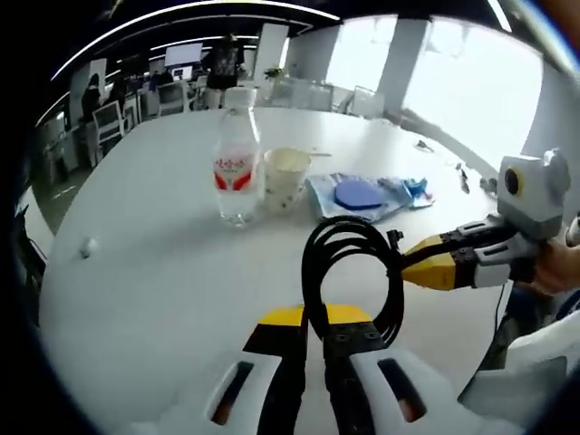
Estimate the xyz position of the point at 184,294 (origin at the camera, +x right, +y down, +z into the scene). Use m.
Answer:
(-0.137, 0.078, 0.168)

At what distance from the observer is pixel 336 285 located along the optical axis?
0.220 m

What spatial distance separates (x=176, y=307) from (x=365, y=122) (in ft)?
3.914

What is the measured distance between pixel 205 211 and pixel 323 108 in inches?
78.55

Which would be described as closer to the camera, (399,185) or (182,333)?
(182,333)

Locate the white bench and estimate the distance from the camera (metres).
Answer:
(154, 272), 0.174 metres

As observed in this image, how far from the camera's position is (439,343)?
0.172 metres

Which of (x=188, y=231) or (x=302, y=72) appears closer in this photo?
(x=188, y=231)

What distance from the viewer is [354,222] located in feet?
0.567

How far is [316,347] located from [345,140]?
0.628 meters

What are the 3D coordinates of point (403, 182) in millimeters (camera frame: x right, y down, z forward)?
(212, -92, 389)

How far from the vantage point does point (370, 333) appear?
0.238 ft

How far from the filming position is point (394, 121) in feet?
6.230

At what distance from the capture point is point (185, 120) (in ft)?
1.925

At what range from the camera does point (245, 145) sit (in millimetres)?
180

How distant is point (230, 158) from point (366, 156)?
18.78 inches

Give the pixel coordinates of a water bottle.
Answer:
(236, 172)

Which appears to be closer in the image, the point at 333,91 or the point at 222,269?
the point at 222,269

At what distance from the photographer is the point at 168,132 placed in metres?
0.477

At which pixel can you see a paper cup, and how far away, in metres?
[285,180], 0.240 metres
